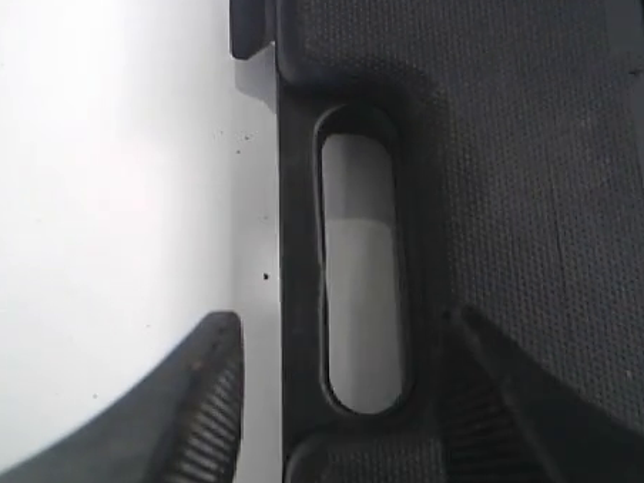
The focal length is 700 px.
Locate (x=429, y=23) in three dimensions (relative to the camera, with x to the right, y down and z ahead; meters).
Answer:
(0.032, -0.066, 0.208)

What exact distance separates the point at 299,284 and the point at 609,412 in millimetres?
90

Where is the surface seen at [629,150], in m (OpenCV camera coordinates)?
(0.089, -0.026, 0.201)

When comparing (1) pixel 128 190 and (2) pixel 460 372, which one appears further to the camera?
(1) pixel 128 190

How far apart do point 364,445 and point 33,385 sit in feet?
0.39

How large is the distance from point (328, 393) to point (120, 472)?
0.13m

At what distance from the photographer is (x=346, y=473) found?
18.3 cm

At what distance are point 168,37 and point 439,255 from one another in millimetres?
142

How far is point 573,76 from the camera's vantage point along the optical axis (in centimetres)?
20.6

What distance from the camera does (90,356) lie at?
242 millimetres

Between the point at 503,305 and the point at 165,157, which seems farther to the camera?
the point at 165,157

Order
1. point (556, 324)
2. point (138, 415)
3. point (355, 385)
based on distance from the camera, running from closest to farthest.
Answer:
point (138, 415), point (556, 324), point (355, 385)

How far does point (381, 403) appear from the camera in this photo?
241 mm

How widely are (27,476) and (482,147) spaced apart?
6.17 inches

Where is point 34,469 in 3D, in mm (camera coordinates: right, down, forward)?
(-29, 23, 75)

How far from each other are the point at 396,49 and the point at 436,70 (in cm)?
1.4

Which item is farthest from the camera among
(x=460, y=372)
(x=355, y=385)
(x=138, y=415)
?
(x=355, y=385)

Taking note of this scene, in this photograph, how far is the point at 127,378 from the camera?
0.791 feet

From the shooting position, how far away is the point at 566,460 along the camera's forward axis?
7.0 centimetres

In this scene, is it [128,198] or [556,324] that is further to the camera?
[128,198]

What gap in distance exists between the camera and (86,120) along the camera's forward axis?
260mm

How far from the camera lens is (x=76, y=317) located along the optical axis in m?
0.24

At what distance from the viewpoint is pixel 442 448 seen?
184 millimetres
